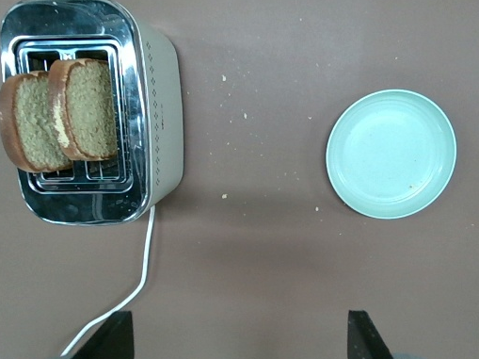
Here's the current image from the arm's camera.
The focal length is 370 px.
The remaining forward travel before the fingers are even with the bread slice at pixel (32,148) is 8.2 in.
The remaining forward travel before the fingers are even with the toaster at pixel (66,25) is 8.9 in.
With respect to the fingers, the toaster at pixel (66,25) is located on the left.
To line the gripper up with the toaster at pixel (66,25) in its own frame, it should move 7.7 in left and 8.0 in up.
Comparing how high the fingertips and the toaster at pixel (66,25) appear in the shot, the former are lower.
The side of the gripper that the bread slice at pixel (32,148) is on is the left.
